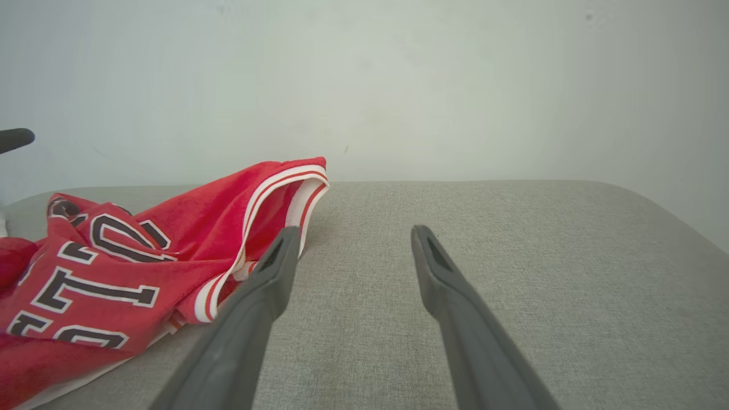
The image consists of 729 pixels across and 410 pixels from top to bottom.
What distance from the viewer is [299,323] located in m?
0.20

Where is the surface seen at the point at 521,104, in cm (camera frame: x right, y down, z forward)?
(25.7, -16.1, 44.8)

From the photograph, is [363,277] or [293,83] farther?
[293,83]

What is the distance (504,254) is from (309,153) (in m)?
0.40

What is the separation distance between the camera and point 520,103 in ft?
1.47

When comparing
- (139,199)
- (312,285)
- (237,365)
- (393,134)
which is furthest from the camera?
(393,134)

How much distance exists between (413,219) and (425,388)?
6.43 inches

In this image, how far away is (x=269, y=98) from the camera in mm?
492

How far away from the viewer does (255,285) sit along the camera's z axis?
3.16 inches

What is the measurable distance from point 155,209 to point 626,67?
618 millimetres

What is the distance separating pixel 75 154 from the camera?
0.60 metres

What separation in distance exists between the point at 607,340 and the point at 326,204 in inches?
10.78

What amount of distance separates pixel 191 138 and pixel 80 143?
280 millimetres

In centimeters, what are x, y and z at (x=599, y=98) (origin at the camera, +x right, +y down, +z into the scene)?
(37.2, -16.6, 42.7)

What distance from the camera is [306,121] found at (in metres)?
0.51

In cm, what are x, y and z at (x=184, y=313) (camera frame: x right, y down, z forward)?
(-11.5, 7.1, 17.6)

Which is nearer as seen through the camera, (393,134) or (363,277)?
(363,277)

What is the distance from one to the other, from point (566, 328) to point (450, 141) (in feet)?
1.21

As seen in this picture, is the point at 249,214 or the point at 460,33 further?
the point at 460,33

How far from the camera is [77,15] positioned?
1.478 feet

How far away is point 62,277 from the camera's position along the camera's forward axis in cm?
15.0

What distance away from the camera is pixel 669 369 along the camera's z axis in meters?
0.15

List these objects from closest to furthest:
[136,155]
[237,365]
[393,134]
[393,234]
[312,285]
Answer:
[237,365] → [312,285] → [393,234] → [393,134] → [136,155]
